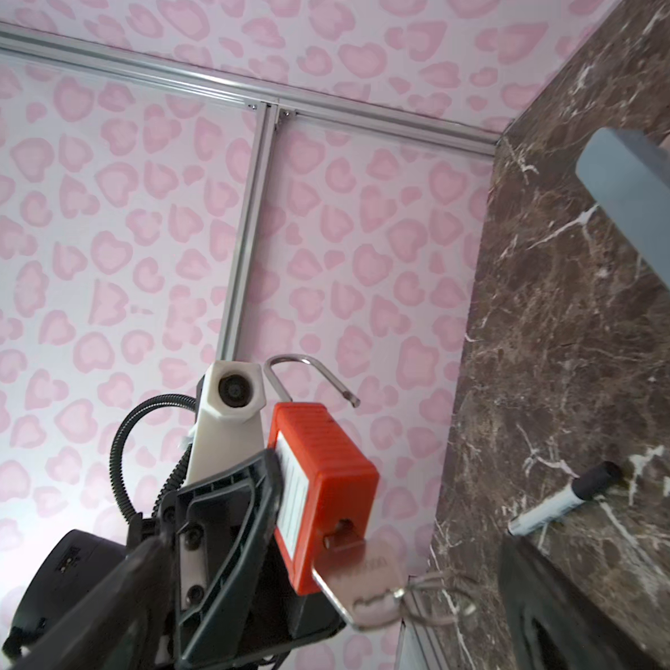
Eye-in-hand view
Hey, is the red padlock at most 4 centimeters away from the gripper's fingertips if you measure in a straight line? yep
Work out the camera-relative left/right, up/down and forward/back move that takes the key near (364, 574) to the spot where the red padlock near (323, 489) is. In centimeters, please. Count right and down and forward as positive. (-1.1, -2.0, 0.4)
